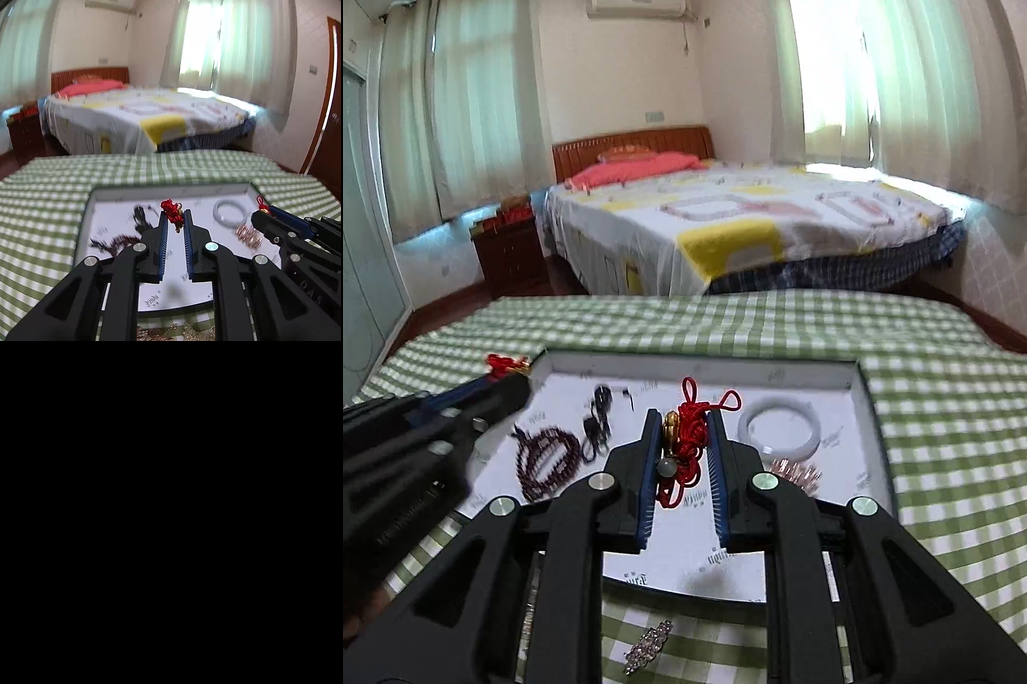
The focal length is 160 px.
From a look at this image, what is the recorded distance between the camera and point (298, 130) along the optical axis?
1234 millimetres

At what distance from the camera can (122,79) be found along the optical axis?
240.6 centimetres

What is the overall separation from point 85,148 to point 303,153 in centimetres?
194.1

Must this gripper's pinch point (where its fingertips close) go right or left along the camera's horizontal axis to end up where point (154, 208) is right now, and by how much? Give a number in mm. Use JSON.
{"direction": "left", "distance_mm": 35}

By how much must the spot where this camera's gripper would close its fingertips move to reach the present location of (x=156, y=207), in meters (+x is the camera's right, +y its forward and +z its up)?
(-0.030, 0.160, -0.028)

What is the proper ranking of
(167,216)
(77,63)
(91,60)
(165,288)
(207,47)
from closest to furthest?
1. (167,216)
2. (165,288)
3. (207,47)
4. (77,63)
5. (91,60)

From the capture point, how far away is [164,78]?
6.400ft

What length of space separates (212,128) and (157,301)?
83.9 cm

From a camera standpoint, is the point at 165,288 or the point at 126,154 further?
the point at 126,154

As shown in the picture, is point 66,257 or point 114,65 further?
point 114,65

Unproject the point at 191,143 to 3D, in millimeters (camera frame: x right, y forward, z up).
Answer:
(94, 708, 119)

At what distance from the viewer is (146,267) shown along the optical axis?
6.4 cm

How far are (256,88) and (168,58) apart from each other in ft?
3.971

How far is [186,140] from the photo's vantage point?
680mm

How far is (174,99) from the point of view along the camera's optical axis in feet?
3.679

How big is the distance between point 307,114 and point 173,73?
5.429 feet

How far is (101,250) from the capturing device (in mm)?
199

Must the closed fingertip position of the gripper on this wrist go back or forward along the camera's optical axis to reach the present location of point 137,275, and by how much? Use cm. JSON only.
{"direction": "back", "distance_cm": 7.0}

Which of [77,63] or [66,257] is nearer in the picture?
[66,257]

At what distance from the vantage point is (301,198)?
343 mm

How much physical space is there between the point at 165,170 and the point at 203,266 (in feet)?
1.122

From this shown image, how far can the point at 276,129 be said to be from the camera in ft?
4.570

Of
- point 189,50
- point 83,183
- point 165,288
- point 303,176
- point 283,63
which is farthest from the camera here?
point 189,50

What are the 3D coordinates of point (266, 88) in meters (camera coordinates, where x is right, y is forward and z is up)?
(0.957, 1.253, 0.839)

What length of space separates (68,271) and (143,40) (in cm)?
291.4

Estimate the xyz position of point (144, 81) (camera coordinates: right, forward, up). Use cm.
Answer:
(-42.0, 228.4, 144.4)

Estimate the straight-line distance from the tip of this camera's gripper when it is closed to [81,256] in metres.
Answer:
0.154
